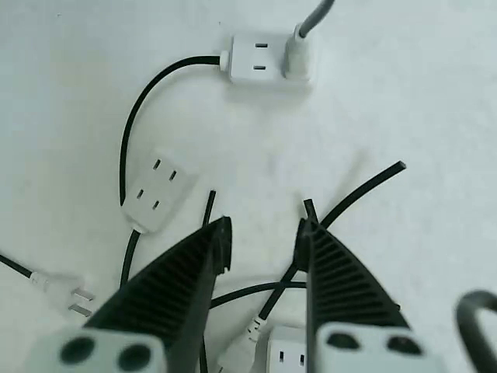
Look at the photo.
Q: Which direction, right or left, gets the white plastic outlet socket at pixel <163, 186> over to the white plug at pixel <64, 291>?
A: left
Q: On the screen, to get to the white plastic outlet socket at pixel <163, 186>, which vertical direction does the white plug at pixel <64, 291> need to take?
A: up
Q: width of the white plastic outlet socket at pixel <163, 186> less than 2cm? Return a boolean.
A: false
